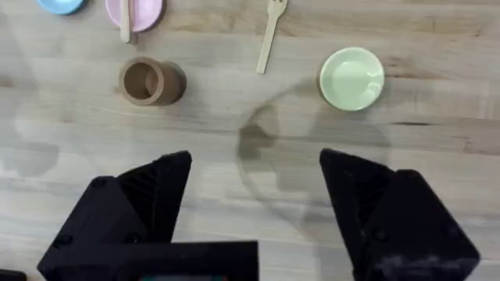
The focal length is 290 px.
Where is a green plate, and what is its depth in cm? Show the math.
Position in the image: (351, 76)
Edges: (319, 79), (383, 79)
Span in pixels = 383 - 319 = 64 px
True span: about 7.9 cm
Depth = focal length * true span / span in pixels = 290 * 7.9 / 64 = 35.8 cm
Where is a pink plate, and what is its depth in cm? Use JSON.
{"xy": [148, 16], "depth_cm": 38.2}
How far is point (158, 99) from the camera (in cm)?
34.9
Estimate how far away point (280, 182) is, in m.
0.40
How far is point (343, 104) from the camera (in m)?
0.37
